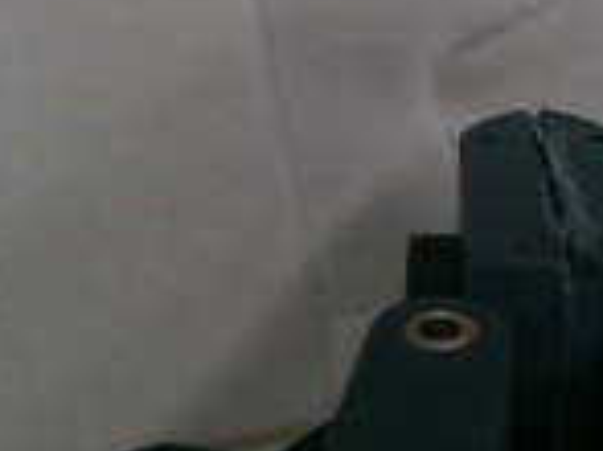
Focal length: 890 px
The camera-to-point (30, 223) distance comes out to 12.1 cm.
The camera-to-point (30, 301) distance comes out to 11.7 cm.
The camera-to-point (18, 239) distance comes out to 12.3 cm.
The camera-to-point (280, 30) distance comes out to 13.7 cm.
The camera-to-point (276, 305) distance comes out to 11.2 cm.
